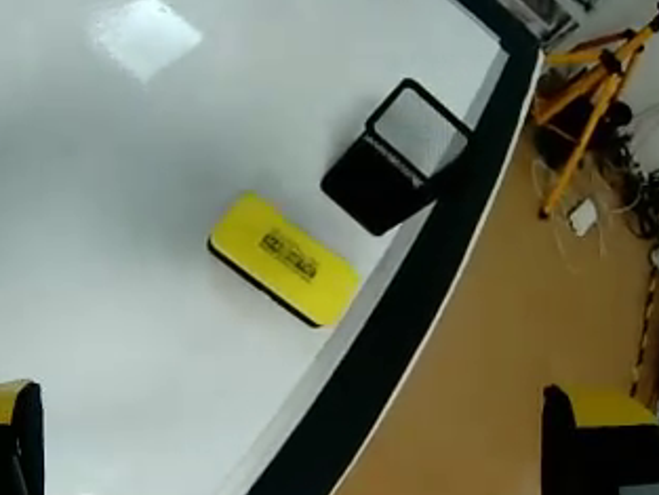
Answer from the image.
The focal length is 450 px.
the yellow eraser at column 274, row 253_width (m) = 0.053
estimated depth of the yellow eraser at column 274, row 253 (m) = 0.317
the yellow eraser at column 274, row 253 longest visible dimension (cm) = 11.1
